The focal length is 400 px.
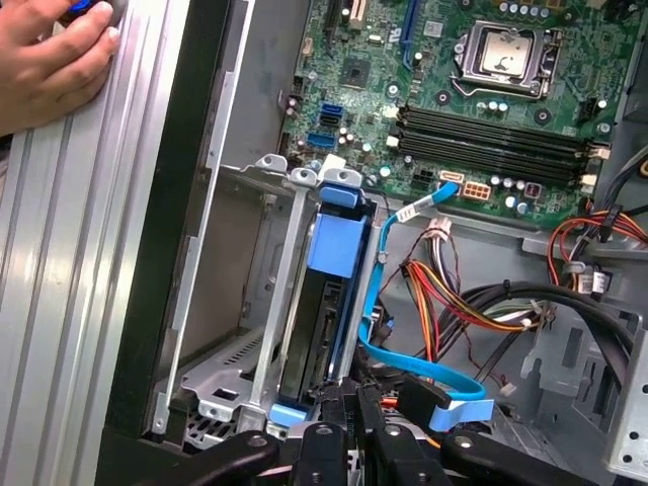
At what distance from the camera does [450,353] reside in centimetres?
32.8

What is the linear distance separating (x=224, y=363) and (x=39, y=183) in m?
0.292

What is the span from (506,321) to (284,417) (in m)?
0.195

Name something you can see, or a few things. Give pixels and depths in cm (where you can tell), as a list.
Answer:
- motherboard (455, 112): 31.2 cm
- blue cable (405, 359)
- table (91, 253): 37.8 cm
- disk (322, 335): 19.2 cm
- cage (274, 304): 19.4 cm

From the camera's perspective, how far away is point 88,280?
379 mm

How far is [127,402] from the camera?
0.607 feet

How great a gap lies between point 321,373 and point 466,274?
0.585ft

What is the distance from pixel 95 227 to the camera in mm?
377

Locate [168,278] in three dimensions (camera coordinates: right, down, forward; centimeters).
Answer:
(-7.0, 1.4, 18.0)

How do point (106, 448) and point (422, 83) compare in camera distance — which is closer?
point (106, 448)

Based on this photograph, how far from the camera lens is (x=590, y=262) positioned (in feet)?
0.883

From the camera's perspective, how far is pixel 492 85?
30.5 cm

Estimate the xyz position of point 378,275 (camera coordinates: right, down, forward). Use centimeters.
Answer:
(3.6, 1.8, 26.4)

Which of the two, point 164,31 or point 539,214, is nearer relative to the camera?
point 539,214

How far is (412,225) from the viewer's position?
0.329 metres

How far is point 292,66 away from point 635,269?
10.95 inches

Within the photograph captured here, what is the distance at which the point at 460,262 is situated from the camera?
12.73 inches

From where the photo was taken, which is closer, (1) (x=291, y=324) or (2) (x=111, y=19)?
(1) (x=291, y=324)
